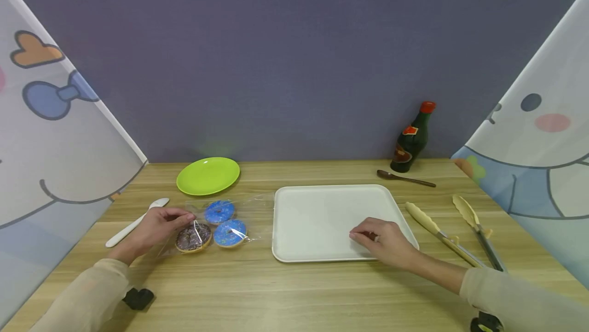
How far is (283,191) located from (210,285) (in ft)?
0.88

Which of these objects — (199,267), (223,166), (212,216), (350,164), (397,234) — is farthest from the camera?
(350,164)

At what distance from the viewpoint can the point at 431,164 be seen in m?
0.67

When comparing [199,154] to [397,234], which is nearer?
[397,234]

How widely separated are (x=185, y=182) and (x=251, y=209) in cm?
21.1

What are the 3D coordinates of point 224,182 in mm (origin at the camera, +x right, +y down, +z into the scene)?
(-199, 50, 579)

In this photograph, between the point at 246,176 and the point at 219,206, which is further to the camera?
the point at 246,176

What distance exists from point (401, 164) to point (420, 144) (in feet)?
0.29

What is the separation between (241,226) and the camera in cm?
45.5

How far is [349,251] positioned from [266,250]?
0.562 ft

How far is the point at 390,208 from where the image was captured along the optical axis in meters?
0.50

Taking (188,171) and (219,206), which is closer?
(219,206)

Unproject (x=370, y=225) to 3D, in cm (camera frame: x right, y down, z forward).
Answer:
(14.0, 12.4, 39.3)

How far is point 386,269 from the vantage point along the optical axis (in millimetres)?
401

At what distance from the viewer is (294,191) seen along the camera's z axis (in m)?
0.55

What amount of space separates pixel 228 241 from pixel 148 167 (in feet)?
1.44

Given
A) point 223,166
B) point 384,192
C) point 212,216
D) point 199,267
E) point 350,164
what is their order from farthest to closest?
point 350,164 > point 223,166 > point 384,192 > point 212,216 > point 199,267

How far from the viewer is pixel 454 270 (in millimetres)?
304

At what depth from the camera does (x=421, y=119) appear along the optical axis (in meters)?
0.53

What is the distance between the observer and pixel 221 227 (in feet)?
1.49

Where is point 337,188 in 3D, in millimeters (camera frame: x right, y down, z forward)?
(112, 66, 557)

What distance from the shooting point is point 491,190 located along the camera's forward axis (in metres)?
0.56

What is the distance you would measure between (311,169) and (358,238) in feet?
0.96
